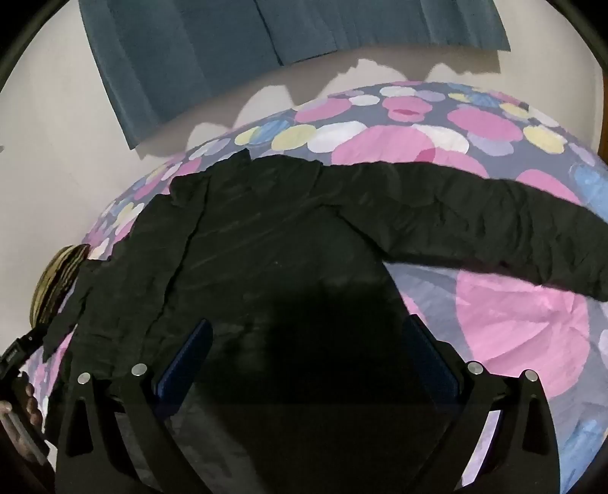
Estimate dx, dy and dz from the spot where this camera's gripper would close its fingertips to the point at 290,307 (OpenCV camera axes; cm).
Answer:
(-0.9, 0.0, 5.3)

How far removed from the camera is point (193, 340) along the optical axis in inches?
3.62

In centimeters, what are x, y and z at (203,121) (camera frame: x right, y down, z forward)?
(-37.6, -53.3, 73.4)

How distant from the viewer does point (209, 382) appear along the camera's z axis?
15.7cm

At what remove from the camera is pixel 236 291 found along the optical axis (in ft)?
0.692

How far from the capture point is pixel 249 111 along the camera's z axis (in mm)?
720

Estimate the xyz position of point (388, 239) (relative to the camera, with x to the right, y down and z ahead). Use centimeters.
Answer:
(7.4, -1.8, 19.1)

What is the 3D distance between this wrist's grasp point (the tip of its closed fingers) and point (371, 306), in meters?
0.059

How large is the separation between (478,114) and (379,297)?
1.583ft

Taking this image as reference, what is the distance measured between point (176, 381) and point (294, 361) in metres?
0.096

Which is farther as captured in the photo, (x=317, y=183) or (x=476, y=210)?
(x=317, y=183)

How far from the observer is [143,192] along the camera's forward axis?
0.630 m

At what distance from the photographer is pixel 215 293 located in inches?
8.57

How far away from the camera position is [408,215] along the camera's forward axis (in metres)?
0.199

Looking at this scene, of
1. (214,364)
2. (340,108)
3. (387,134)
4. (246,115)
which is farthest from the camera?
(246,115)

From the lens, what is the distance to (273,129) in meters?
0.516

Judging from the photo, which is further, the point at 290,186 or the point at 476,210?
the point at 290,186

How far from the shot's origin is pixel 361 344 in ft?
0.481

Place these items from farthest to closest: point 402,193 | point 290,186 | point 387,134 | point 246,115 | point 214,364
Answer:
point 246,115, point 387,134, point 290,186, point 402,193, point 214,364

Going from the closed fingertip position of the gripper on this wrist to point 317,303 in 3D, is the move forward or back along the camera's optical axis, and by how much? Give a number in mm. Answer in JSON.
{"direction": "forward", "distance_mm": 48}

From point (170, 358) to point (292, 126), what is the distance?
0.539m

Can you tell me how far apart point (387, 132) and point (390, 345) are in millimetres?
351

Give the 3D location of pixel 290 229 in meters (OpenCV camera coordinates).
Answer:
(-0.011, -0.031, 0.235)

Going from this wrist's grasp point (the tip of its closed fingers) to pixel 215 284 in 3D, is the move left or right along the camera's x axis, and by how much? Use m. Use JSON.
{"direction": "left", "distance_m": 0.087}

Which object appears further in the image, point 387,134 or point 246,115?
point 246,115

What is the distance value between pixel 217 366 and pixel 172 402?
10.9cm

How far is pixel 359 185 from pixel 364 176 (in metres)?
0.017
